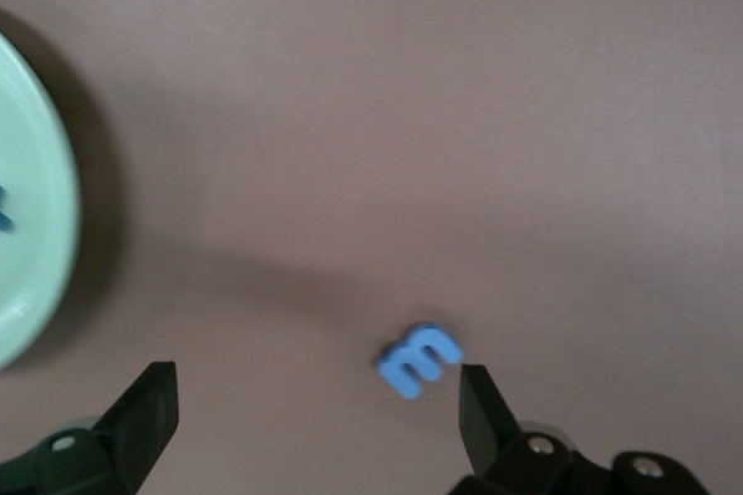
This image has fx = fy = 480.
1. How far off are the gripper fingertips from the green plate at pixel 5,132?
0.195 m
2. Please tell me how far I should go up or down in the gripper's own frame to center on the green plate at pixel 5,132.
up by 0.093 m
